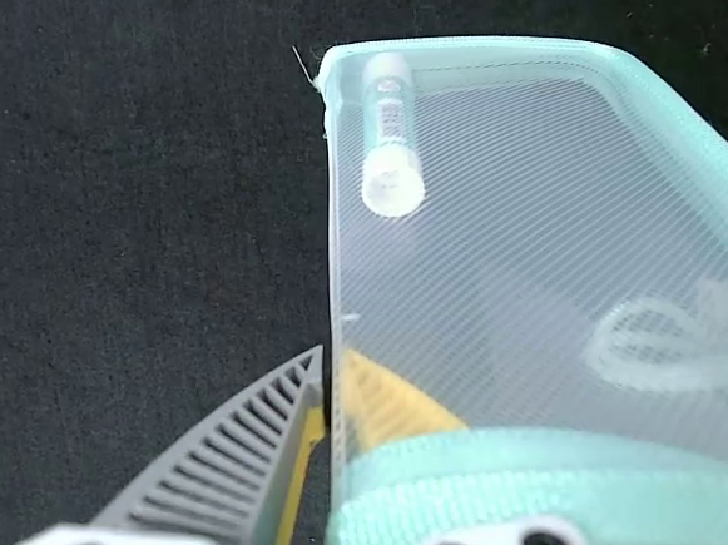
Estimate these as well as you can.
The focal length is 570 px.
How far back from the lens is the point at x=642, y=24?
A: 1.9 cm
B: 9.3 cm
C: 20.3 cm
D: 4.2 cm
C
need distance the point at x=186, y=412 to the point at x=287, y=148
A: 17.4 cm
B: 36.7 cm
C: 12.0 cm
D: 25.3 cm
C
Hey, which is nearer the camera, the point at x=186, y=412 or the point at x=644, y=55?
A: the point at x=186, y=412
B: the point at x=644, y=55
B
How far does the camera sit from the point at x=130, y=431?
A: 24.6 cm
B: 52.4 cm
A
